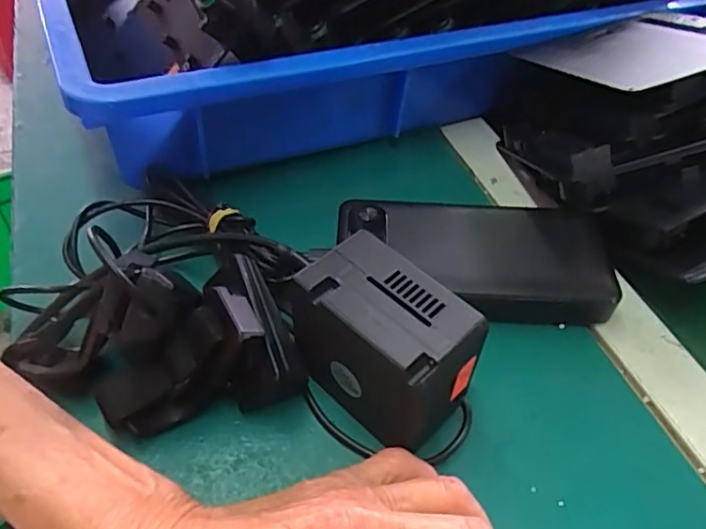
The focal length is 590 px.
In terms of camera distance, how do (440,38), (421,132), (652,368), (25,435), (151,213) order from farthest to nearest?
(421,132) > (440,38) > (151,213) > (652,368) > (25,435)

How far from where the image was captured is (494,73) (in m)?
0.415

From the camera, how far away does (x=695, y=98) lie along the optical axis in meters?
0.335

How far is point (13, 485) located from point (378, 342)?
0.138m

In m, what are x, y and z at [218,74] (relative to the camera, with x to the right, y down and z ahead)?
(-0.075, -0.105, 0.325)

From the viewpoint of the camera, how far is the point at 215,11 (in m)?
0.322

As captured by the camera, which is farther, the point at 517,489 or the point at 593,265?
the point at 593,265

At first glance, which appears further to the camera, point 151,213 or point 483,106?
point 483,106

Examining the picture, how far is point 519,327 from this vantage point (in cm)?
32.5

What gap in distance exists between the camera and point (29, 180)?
0.393m

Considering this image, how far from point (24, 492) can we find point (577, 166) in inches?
12.20

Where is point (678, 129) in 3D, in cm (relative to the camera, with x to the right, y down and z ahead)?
(19.5, -8.1, 35.1)

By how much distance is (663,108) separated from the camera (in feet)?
1.060

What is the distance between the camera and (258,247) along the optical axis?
0.978 feet

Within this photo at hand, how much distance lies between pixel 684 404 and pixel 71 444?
0.284m

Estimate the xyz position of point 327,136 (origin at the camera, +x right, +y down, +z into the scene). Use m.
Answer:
(-0.018, -0.088, 0.402)

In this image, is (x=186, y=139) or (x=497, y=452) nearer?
(x=497, y=452)

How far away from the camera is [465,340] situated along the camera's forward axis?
233 millimetres

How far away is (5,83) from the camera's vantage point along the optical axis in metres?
1.912

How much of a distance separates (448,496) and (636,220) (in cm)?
20.9

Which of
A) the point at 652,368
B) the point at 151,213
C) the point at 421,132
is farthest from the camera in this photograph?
the point at 421,132

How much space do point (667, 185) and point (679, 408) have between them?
0.434 ft

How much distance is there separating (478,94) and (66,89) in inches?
10.83
